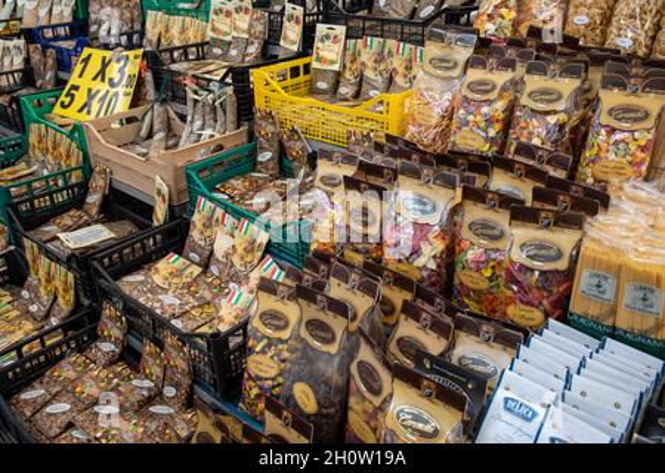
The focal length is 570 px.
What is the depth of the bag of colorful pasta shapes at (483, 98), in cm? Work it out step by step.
Opposite edges: (494, 56), (474, 154)
True size ~ 30.3 cm
Size in pixels = sqrt((494 - 474)**2 + (154 - 56)**2) = 100 px
Depth = focal length * true size / size in pixels = 570 * 30.3 / 100 = 172.7 cm
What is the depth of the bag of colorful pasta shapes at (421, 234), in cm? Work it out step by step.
Opposite edges: (430, 166), (410, 278)
True size ~ 30.4 cm
Size in pixels = sqrt((430 - 410)**2 + (278 - 166)**2) = 114 px
Depth = focal length * true size / size in pixels = 570 * 30.4 / 114 = 152.0 cm
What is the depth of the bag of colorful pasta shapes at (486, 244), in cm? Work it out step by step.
Opposite edges: (492, 190), (472, 312)
True size ~ 31.3 cm
Size in pixels = sqrt((492 - 472)**2 + (312 - 190)**2) = 124 px
Depth = focal length * true size / size in pixels = 570 * 31.3 / 124 = 143.9 cm
